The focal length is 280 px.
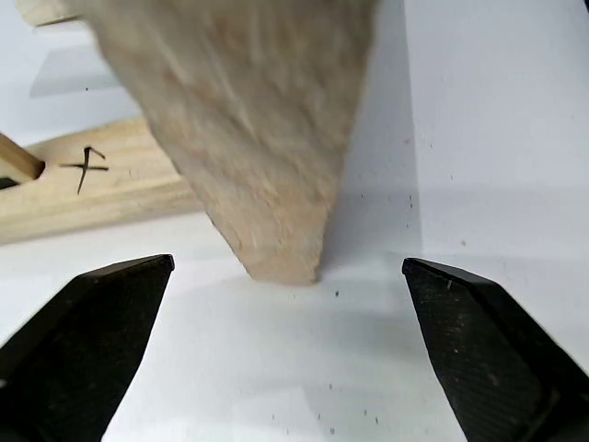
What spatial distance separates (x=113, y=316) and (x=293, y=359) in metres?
0.069

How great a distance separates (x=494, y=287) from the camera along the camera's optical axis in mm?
66

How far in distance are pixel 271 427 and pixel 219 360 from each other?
0.032 meters

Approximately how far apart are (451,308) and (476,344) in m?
0.010

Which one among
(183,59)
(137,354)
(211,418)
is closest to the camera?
(183,59)

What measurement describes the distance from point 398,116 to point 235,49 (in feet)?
0.404

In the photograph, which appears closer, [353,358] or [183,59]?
[183,59]

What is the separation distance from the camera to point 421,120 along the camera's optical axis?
0.147 meters

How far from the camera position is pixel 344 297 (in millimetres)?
119

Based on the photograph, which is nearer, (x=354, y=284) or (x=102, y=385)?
(x=102, y=385)

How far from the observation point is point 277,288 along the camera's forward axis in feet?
0.402

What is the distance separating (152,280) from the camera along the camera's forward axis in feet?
0.284

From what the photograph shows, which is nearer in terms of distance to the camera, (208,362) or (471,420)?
(471,420)

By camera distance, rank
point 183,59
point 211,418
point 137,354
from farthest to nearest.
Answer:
point 211,418, point 137,354, point 183,59

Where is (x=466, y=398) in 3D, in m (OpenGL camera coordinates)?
(0.041, -0.037, -0.066)

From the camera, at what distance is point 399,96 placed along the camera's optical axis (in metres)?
0.154

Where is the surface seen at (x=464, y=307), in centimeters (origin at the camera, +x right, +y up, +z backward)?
(4.0, -1.6, -6.7)

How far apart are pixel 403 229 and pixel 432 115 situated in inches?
2.69

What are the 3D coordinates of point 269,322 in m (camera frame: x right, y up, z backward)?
(-0.011, -0.035, -0.119)

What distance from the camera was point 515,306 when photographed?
6.1 centimetres

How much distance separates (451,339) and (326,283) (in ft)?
0.186

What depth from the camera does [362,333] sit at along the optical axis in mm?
113

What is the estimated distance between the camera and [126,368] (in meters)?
0.072
